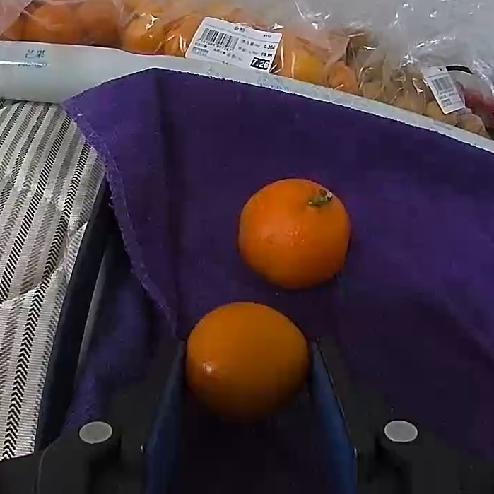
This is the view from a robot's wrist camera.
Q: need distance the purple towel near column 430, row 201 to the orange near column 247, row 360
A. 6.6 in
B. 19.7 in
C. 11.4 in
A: A.
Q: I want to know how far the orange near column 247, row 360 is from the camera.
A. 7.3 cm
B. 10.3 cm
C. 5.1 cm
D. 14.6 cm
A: B.
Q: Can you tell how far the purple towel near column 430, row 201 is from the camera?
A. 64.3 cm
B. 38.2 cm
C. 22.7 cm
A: C.
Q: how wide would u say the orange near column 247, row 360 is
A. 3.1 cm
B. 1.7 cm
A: A.
